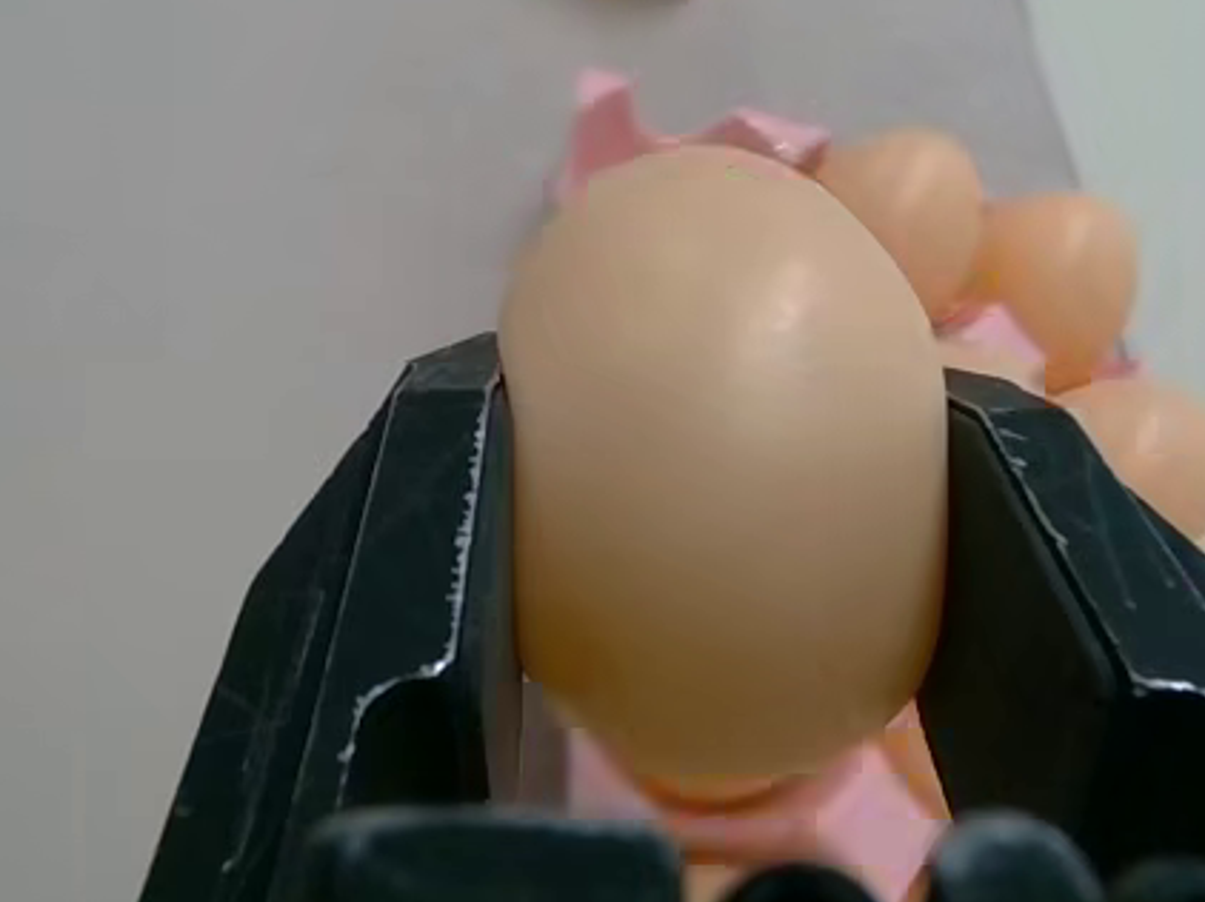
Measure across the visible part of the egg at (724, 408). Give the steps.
Real size: about 5.1 cm
Edge pixels: (707, 145), (750, 780)
Apparent size = sqrt((750 - 707)^2 + (780 - 145)^2) = 636 px
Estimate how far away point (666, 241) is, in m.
0.09
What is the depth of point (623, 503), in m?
0.08
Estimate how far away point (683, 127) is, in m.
0.28
